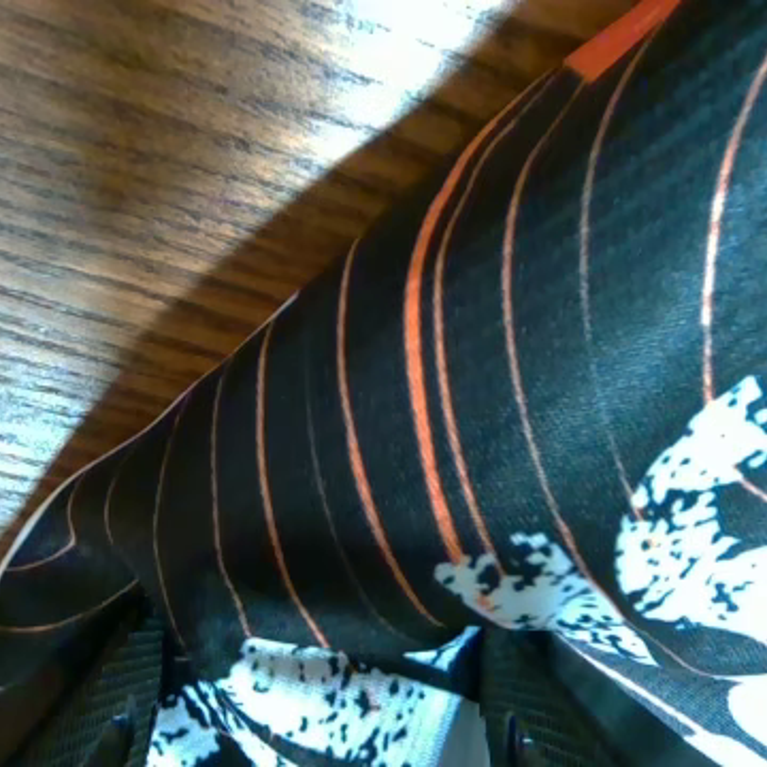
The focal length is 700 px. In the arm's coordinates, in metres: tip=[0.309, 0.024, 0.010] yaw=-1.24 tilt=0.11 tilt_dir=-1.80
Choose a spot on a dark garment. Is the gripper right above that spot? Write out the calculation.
Dark garment: at (601, 435)
Going straight down, the gripper lands at: (319, 630)
Error right in the picture ~ 0.025 m
Error up in the picture ~ 0.040 m
Picture right, in the arm's axes = (cos(yaw), sin(yaw)) = (cos(-1.24), sin(-1.24)) = (0.325, -0.946)
Picture up, in the arm's axes = (-sin(yaw), cos(yaw)) = (0.946, 0.325)
Move = error right * picture right + error up * picture up = 0.025 * (0.325, -0.946) + 0.040 * (0.946, 0.325) = (0.046, -0.011) m
Target = tip + move = (0.309, 0.024) + (0.046, -0.011) = (0.355, 0.013) m
Distance to move = sqrt(0.046**2 + (-0.011)**2) = 0.047 m
Lined up (within 0.02 m)? 0.047 >= 0.02, so no
